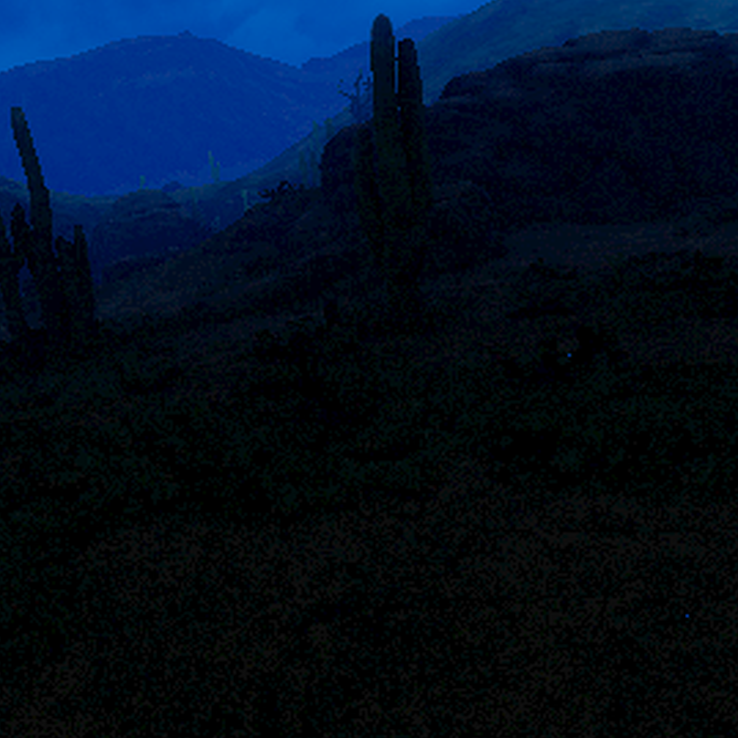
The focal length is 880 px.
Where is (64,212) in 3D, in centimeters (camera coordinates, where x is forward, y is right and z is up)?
(5474, -1970, 1017)

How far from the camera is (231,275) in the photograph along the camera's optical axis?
2261cm

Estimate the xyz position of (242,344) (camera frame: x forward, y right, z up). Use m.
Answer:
(11.88, -1.76, 0.34)

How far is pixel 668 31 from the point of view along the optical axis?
90.0 ft

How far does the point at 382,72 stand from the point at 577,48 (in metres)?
18.2

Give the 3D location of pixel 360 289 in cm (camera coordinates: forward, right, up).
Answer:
(1622, -24, 143)

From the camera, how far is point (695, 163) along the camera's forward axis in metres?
21.0

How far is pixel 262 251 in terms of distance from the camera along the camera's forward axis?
24.8 metres

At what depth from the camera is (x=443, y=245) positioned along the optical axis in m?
17.2

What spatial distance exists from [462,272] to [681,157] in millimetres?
7576

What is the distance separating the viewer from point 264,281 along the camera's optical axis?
17.8 m

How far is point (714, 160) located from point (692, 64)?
2.83 metres

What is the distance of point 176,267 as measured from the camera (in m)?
25.6

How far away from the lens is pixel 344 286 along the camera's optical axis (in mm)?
16222

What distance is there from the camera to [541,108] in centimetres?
2341
